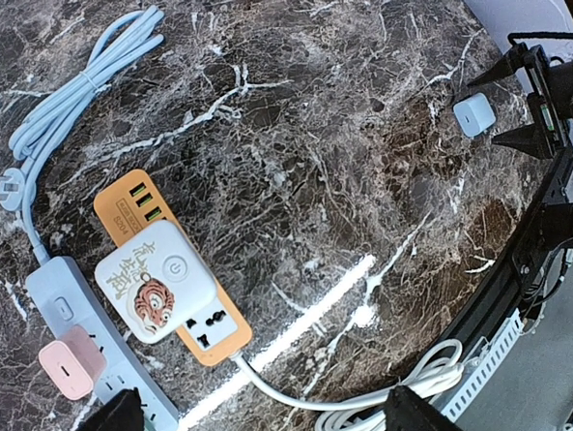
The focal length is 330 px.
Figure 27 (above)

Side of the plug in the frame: left.
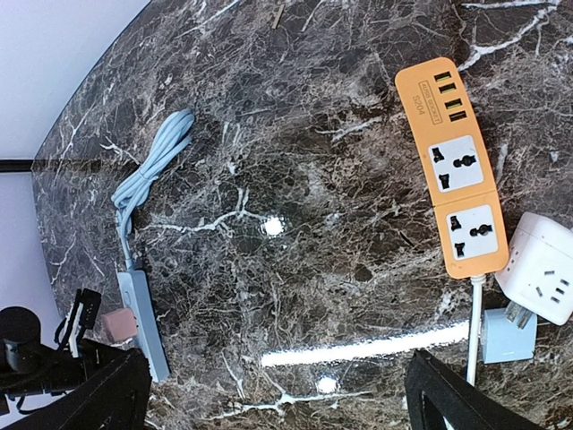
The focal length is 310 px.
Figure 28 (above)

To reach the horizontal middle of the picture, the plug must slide left.
